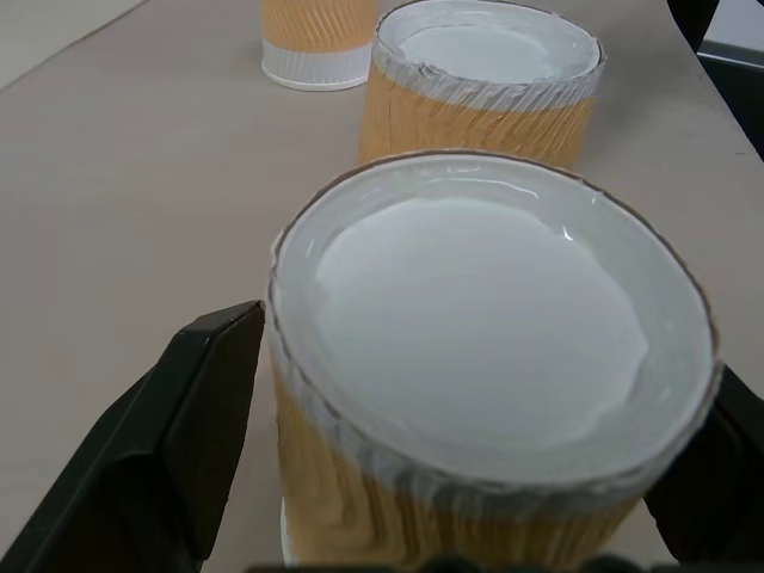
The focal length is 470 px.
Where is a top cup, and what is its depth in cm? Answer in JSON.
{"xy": [523, 102], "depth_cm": 10.2}
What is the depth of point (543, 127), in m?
0.108
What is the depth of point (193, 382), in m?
0.065
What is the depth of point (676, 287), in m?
0.069
